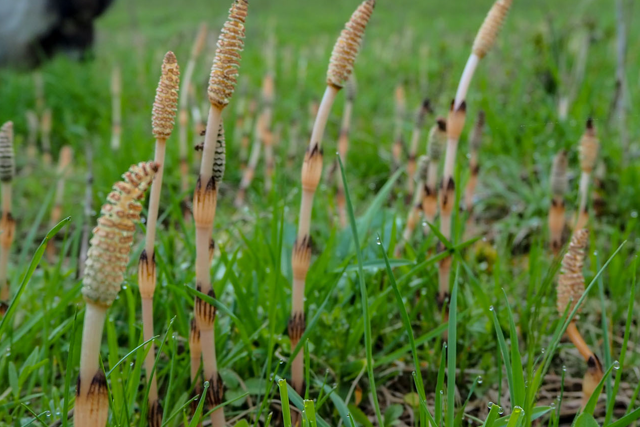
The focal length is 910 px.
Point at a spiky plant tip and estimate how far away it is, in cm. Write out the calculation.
Location: (116, 235)
Edge pixels: (93, 303), (141, 162)
Span in pixels = sqrt((141 - 93)**2 + (303 - 162)**2) = 149 px
Actual span ~ 4.0 cm
Distance = focal length * actual span / span in pixels = 910 * 4.0 / 149 = 24.4 cm
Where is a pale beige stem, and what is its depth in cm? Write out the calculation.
Location: (305, 233)
Edge pixels: (293, 386), (328, 85)
Span in pixels = sqrt((328 - 293)**2 + (386 - 85)**2) = 303 px
Actual span ~ 11.9 cm
Distance = focal length * actual span / span in pixels = 910 * 11.9 / 303 = 35.7 cm
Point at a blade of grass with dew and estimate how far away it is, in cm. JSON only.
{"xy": [364, 314], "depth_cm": 32.8}
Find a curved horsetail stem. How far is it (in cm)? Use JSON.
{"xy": [210, 203], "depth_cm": 32.9}
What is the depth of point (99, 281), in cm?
24.5
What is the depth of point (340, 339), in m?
0.428
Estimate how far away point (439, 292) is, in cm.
44.4
